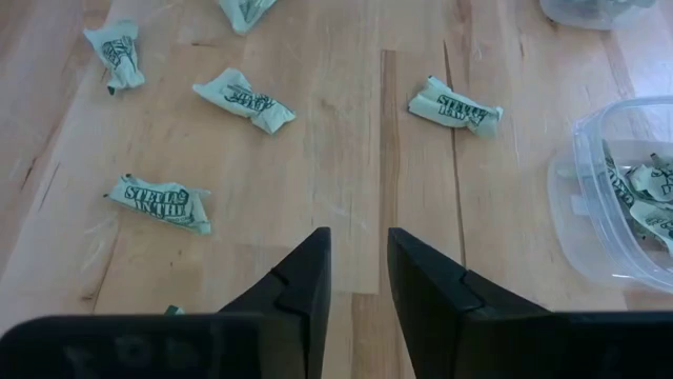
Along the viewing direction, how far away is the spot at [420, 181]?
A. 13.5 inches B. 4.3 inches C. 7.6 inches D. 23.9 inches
C
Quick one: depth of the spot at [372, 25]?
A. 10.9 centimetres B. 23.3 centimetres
B
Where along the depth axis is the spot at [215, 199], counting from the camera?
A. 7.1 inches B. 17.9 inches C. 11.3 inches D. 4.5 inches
A
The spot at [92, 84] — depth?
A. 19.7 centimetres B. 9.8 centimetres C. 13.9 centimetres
A
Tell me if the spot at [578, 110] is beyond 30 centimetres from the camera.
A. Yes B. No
B
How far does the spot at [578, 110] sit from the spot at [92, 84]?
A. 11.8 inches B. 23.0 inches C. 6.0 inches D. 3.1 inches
A
